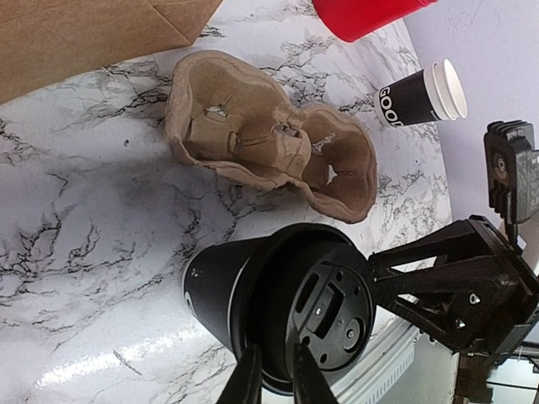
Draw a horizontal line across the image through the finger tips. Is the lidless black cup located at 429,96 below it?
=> No.
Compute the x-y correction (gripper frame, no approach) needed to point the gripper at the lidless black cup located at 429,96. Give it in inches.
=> The planar move that aligns the end effector with the lidless black cup located at 429,96 is 8 inches to the right and 3 inches up.
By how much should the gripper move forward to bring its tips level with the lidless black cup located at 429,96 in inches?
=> The remaining forward travel before the fingers are even with the lidless black cup located at 429,96 is 11 inches.
